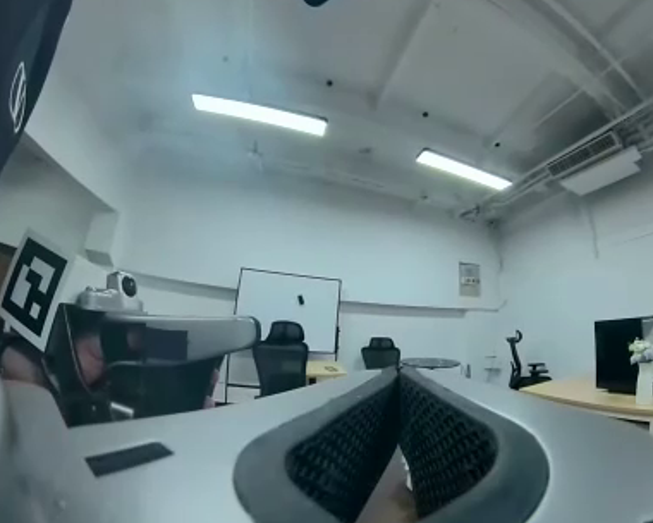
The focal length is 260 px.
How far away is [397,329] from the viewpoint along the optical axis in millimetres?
3641

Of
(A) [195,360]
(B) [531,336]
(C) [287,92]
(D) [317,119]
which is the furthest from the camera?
(B) [531,336]

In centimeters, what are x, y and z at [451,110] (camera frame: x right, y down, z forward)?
(133.3, -172.8, 242.2)

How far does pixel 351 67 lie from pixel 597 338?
10.366ft

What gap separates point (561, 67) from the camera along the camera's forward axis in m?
1.337

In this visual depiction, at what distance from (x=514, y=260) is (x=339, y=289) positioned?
3.019 metres

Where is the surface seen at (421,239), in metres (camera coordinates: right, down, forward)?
(1.490, -0.337, 3.890)

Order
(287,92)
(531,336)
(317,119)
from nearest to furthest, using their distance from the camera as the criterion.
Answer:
(317,119)
(287,92)
(531,336)

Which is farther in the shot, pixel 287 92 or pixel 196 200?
pixel 196 200

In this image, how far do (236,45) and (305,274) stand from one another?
274.6cm

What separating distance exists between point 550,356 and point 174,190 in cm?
582.4

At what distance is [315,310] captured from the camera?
3370mm

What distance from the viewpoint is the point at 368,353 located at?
336.7cm

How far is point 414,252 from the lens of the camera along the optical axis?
3841 millimetres

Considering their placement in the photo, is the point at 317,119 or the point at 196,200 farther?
the point at 196,200

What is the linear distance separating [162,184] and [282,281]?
2.202m

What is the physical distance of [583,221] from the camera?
2.375 meters

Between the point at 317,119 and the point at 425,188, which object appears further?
the point at 425,188

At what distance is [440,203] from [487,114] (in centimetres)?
157.3

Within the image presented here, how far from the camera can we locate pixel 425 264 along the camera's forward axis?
12.584 feet

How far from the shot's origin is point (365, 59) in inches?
82.36

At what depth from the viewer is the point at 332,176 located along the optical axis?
360.9cm

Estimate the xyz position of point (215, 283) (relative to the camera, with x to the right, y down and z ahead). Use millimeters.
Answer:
(-1434, 280, 3410)
